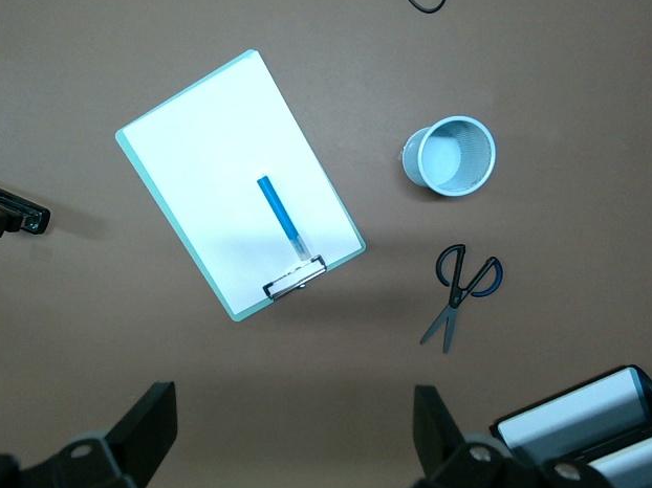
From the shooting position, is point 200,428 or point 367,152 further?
point 200,428

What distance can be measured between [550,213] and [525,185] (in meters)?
0.055

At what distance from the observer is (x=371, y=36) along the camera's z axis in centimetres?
53.0

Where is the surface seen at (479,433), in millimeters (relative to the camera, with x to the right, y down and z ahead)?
(239, 295, 624)

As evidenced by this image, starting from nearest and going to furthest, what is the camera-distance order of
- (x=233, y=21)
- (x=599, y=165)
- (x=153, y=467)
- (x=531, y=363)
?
(x=153, y=467) → (x=233, y=21) → (x=599, y=165) → (x=531, y=363)

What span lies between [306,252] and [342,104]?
0.208 m

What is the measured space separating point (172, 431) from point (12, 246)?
57.9 centimetres

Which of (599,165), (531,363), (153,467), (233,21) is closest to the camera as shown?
(153,467)

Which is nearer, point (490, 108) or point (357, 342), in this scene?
point (490, 108)

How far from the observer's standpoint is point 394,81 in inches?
21.25

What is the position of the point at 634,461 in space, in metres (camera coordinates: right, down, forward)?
(0.381, 0.268, 0.495)

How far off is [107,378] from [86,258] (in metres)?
0.186

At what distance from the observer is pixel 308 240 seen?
1.873 ft

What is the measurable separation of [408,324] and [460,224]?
162mm

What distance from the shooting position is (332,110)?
1.788 ft

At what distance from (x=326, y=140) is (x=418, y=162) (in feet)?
0.481

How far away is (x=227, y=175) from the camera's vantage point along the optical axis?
1.823 ft

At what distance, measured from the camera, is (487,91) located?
0.543m

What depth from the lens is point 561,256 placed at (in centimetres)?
58.1

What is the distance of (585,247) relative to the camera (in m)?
0.579

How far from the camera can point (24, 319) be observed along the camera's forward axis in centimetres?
58.7

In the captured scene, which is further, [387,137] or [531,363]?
[531,363]

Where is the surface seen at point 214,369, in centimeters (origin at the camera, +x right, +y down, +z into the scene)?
(-16.7, 18.8, 60.4)
